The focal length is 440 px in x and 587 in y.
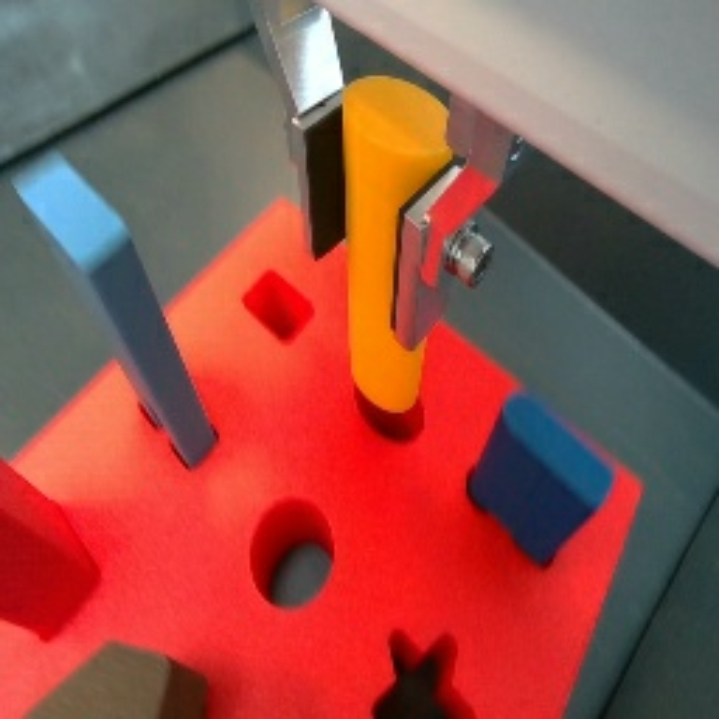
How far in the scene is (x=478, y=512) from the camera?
0.192 m

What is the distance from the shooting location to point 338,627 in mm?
172

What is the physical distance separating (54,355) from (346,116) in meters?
0.259

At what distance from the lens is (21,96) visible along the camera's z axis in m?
0.370

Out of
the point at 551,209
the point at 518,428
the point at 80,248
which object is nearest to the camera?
the point at 80,248

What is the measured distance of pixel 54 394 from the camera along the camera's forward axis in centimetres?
27.6

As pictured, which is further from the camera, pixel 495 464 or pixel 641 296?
pixel 641 296

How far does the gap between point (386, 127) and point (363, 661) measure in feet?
0.469

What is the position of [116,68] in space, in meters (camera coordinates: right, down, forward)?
(-0.218, -0.202, 0.403)

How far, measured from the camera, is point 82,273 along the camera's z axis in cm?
12.3

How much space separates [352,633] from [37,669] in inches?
4.75

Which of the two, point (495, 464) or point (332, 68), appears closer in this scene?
point (332, 68)

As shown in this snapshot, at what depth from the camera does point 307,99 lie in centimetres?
13.0

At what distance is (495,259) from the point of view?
1.057ft

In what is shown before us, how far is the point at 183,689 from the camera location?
135 mm

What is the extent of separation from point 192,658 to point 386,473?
9.6 centimetres

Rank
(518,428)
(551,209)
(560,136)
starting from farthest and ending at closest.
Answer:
(551,209)
(518,428)
(560,136)

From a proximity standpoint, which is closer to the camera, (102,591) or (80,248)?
(80,248)

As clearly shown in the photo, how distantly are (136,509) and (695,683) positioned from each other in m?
0.247

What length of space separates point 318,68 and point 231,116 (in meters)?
0.304

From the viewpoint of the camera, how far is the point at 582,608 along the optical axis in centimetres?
17.5

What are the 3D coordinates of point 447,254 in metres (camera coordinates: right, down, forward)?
(0.026, -0.021, 0.117)

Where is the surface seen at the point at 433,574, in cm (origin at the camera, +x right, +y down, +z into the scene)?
(3.4, 6.7, 18.1)
